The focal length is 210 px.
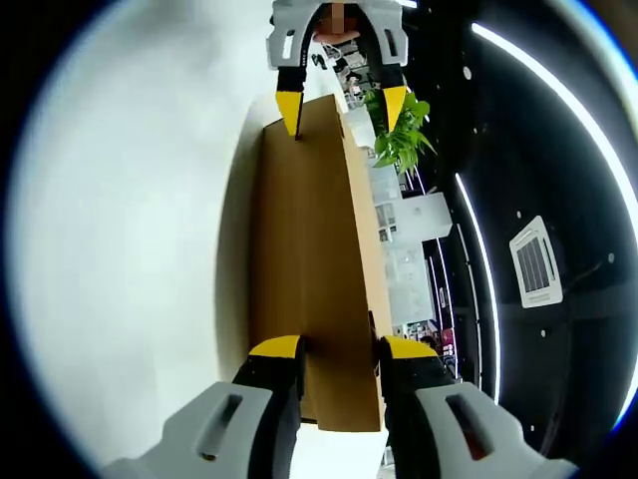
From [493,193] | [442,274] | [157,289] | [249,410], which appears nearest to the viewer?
[249,410]

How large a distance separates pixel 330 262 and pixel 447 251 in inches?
231.32

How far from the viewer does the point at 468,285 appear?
4635 millimetres

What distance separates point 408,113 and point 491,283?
12.928 ft

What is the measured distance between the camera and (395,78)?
0.454 feet

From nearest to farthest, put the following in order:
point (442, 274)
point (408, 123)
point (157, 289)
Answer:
point (157, 289)
point (408, 123)
point (442, 274)

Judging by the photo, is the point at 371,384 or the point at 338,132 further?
the point at 338,132

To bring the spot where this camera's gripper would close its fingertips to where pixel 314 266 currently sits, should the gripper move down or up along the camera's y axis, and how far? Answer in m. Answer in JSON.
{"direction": "up", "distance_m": 0.040}

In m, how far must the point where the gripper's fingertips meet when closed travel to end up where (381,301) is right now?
0.048

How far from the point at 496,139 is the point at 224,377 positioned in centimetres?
368.0

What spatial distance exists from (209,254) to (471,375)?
648.5cm

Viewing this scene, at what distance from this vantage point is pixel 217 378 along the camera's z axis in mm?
104

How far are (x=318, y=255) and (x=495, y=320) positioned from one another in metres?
4.397

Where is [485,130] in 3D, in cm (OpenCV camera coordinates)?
(245.8, -182.5, 232.9)

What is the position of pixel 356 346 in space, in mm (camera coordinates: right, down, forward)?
(13, 59, 109)

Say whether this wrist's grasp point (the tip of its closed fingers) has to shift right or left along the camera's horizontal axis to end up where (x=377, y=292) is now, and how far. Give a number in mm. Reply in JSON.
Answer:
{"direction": "right", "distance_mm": 22}

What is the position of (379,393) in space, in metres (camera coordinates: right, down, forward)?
(0.027, 0.088, 0.098)

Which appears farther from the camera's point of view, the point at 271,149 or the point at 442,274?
the point at 442,274

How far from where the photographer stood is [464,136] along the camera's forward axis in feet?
9.961

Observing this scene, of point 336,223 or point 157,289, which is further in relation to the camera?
point 336,223

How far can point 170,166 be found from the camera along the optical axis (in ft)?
0.332

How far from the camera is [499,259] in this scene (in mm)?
2850

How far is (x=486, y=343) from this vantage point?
346.8 centimetres

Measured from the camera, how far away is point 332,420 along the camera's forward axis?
0.098m

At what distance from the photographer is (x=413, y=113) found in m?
0.566

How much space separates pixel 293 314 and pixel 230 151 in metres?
0.152

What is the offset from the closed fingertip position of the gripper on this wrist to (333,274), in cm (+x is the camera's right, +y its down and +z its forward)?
(-1.1, -3.6, 0.1)
